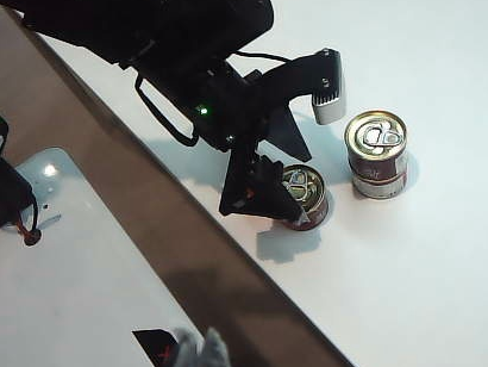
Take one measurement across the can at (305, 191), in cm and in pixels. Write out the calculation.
True size ~ 6.1 cm
Endpoints: (305, 166), (305, 230)
Size in pixels = 230 - 166 = 64 px
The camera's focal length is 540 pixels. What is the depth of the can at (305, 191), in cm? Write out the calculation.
Distance = focal length * true size / size in pixels = 540 * 6.1 / 64 = 51.5 cm
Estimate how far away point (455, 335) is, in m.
0.441
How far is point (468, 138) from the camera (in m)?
0.536
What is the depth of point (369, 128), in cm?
48.6
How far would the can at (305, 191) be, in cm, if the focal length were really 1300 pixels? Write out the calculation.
Distance = focal length * true size / size in pixels = 1300 * 6.1 / 64 = 123.9 cm
